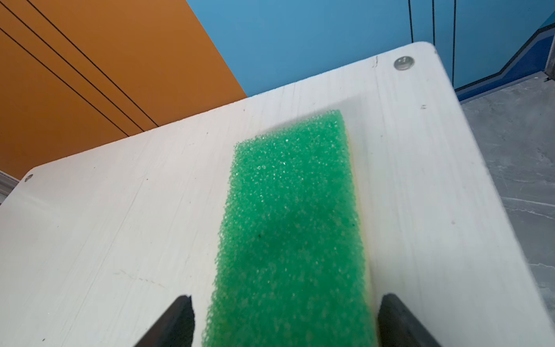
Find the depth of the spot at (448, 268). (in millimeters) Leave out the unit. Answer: 99
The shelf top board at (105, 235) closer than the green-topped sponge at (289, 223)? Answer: no
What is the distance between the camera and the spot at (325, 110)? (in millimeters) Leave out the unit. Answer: 178
